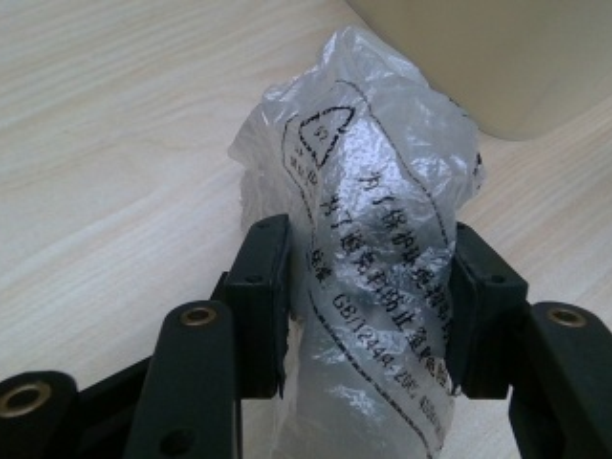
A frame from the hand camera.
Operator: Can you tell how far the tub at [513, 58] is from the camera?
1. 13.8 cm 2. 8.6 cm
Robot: 1.
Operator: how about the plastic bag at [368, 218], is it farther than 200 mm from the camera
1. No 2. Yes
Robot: 1.
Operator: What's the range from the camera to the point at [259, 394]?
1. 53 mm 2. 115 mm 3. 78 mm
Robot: 3.
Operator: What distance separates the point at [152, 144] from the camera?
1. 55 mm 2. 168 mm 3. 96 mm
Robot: 2.
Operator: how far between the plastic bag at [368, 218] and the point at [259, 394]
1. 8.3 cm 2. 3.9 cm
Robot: 2.
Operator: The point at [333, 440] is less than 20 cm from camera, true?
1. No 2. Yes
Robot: 2.
